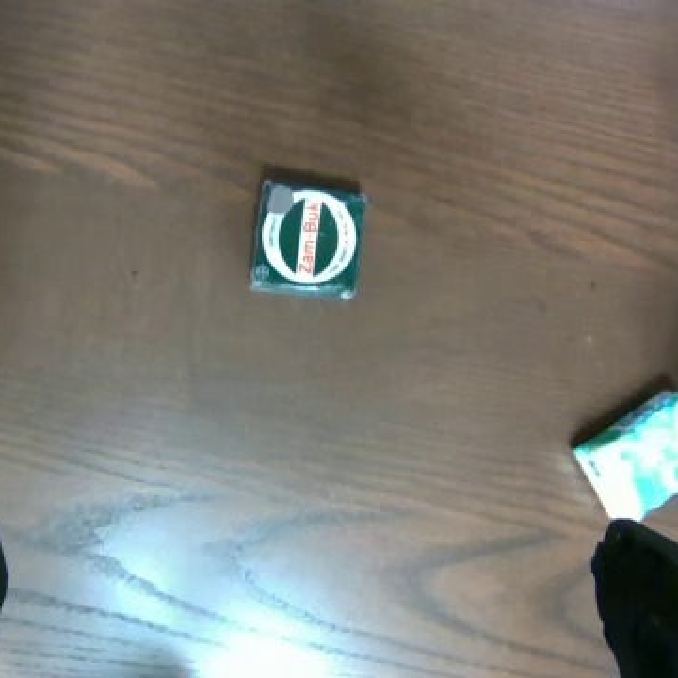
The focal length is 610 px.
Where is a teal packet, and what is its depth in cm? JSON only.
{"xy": [652, 458], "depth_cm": 36.5}
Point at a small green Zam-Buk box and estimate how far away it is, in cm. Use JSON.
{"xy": [313, 217], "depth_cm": 36.2}
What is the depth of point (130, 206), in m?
0.377
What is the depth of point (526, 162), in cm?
40.4
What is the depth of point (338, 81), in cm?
39.6
